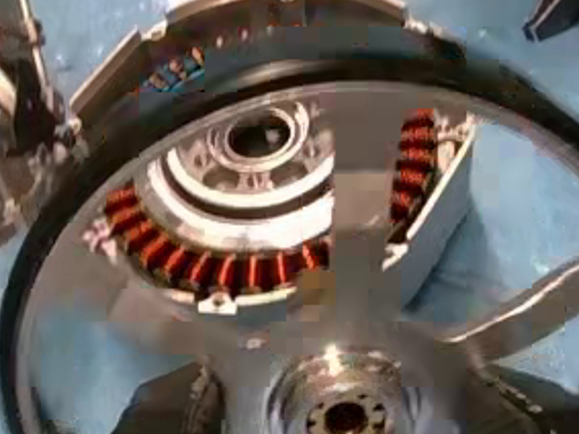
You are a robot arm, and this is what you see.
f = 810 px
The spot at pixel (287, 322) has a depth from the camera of 10 centimetres.
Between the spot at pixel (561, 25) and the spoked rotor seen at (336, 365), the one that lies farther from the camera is the spot at pixel (561, 25).
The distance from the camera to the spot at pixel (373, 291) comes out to 10 centimetres.
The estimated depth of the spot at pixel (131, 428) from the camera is 8 centimetres.
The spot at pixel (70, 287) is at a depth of 11 centimetres.
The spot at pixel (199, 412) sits 8 centimetres from the camera.
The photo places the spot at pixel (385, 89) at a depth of 9 centimetres.
